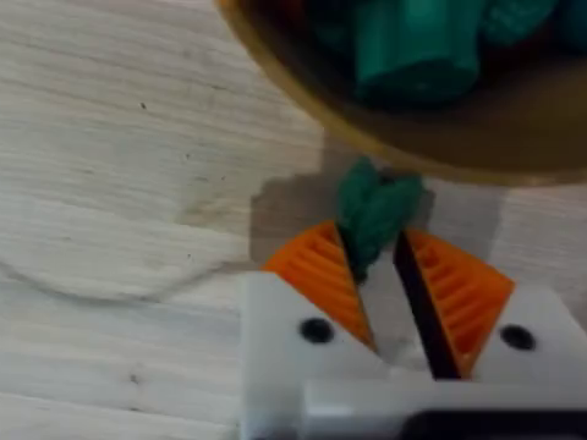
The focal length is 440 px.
Question: What's the z-distance of the spot at (x=75, y=154) from the camera?
Answer: Approx. 0.184 meters.

Question: Please tell me the depth of the bucket at pixel (x=449, y=116) as seen from the camera.
Answer: Approx. 0.116 meters.

Question: Quick one: depth of the spot at (x=294, y=318)?
Answer: Approx. 0.119 meters.

Question: the camera and the spot at (x=198, y=240) more than 0.48 meters apart?
Answer: No.

Question: distance from the spot at (x=305, y=155) to the bucket at pixel (x=449, y=116)?
Answer: Approx. 0.082 meters.

Question: please estimate depth for the spot at (x=411, y=373)
Answer: Approx. 0.257 meters.

Question: Report the depth value at the spot at (x=305, y=155).
Answer: Approx. 0.190 meters.

